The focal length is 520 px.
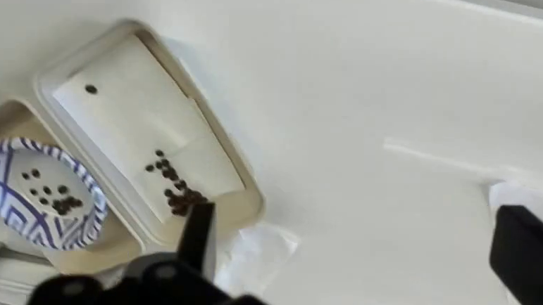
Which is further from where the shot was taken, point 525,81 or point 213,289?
point 525,81

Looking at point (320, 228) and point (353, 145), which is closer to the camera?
point (353, 145)

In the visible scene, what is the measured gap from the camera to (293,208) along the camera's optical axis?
574 mm

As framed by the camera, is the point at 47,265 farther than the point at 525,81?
Yes

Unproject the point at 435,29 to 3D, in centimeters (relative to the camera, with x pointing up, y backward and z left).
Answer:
(10.7, -45.9, -14.2)

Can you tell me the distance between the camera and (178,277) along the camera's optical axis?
112mm

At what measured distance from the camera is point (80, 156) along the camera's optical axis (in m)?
0.52

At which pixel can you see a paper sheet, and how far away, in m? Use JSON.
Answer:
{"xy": [132, 99], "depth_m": 0.519}

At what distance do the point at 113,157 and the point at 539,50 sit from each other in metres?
0.42

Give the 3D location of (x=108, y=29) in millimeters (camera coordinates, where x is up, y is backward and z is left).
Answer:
(112, -469, 148)

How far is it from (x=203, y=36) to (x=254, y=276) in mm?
302

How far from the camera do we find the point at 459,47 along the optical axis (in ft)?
1.52

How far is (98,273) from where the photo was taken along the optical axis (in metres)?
0.60

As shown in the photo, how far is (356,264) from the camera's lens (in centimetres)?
59.9

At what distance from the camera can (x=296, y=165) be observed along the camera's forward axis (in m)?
0.55

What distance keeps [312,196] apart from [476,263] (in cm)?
19.6

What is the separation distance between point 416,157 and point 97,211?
33.9cm

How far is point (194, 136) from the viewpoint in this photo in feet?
1.77

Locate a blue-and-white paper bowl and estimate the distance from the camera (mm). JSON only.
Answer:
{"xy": [20, 202], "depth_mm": 554}
